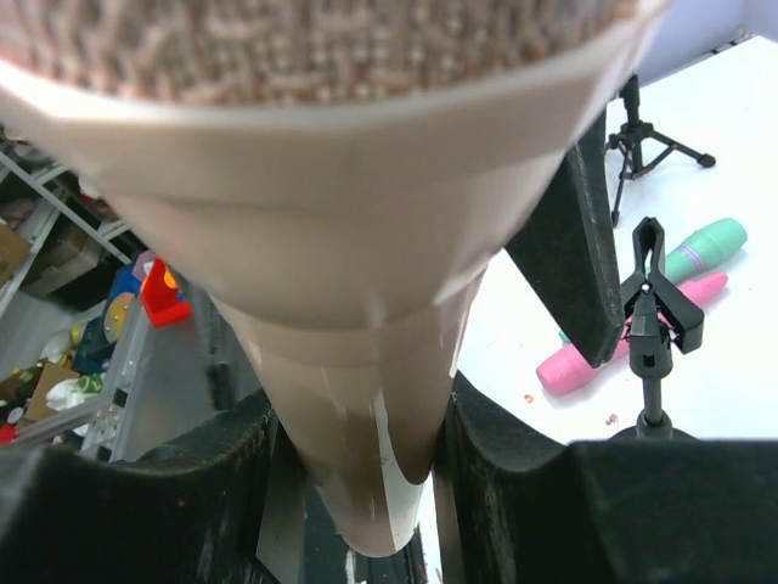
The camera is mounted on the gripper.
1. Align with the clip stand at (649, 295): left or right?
right
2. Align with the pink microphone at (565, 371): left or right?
right
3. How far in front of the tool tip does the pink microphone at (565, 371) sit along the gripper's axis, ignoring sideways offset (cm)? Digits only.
18.8
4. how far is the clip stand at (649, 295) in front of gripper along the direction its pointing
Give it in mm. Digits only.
78
